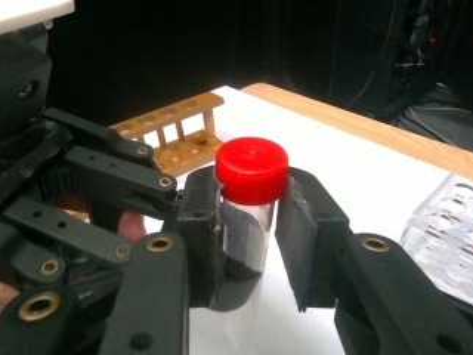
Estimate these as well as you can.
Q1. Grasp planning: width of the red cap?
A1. approx. 0.7 inches

